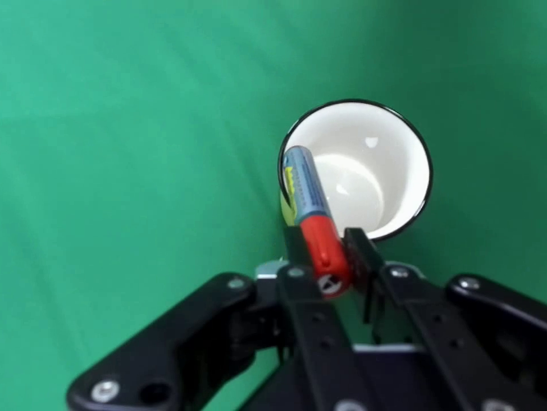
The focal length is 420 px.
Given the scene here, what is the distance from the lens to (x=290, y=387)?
0.085 m

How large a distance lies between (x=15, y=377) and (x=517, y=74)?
0.483 metres

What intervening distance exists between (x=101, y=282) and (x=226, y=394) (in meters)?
0.128

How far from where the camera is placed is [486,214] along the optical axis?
35.4 centimetres

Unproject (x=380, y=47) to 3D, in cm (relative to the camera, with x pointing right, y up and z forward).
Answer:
(9.6, 14.3, 38.4)

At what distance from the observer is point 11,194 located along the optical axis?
328mm

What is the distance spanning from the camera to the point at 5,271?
31.3 cm

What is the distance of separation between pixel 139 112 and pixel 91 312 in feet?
0.551

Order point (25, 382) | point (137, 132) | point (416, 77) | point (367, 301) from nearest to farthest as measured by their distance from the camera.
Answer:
point (367, 301)
point (25, 382)
point (137, 132)
point (416, 77)

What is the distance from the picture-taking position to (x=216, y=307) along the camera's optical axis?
0.355 feet

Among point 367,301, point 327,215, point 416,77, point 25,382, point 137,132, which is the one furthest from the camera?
point 416,77

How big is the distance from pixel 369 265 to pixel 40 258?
0.279m

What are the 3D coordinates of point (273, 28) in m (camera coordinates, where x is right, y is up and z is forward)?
(0.000, 0.161, 0.381)

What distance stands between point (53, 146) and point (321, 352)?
328 millimetres

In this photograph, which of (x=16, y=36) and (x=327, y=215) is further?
(x=16, y=36)

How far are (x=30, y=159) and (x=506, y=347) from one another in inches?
13.83

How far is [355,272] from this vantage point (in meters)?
0.153

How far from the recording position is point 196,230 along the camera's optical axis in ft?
1.092

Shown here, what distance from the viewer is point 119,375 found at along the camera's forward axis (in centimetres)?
8.4

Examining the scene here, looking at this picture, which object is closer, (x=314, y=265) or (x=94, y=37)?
(x=314, y=265)

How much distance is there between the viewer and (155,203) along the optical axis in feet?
1.100

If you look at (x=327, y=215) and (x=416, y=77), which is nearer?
(x=327, y=215)

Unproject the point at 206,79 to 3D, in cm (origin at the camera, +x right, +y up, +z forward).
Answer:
(-5.9, 11.1, 36.5)
